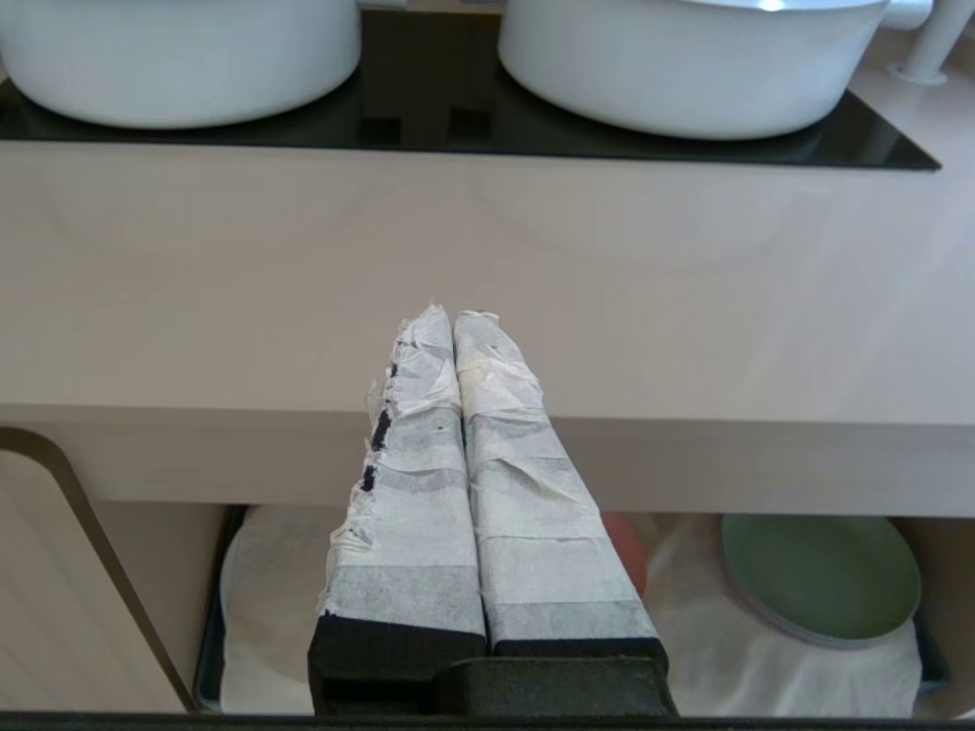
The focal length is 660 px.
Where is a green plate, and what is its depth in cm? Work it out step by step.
Location: (822, 579)
Edge pixels: (728, 579), (921, 584)
Span in pixels = sqrt((921 - 728)^2 + (584 - 579)^2) = 193 px
True span: about 20.3 cm
Depth = focal length * true span / span in pixels = 660 * 20.3 / 193 = 69.4 cm
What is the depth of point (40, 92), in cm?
53.2
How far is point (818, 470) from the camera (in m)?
0.373
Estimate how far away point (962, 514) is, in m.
0.416
